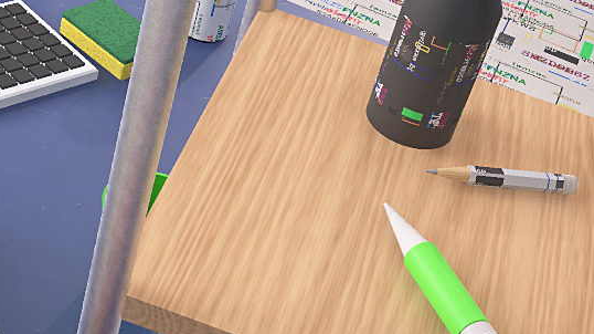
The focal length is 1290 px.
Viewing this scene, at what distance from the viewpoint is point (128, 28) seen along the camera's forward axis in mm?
1253

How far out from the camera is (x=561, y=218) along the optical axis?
2.271ft

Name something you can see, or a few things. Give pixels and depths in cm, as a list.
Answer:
- pencil (510, 178): 69.4 cm
- sponge (104, 34): 123.4 cm
- bottle (439, 41): 66.8 cm

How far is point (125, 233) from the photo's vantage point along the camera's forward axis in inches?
21.02

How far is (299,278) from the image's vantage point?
1.976ft

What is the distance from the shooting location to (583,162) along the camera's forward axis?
740 mm

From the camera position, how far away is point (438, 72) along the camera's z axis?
0.679 meters

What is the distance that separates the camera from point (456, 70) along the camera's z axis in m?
0.679

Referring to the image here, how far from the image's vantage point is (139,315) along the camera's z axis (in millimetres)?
569
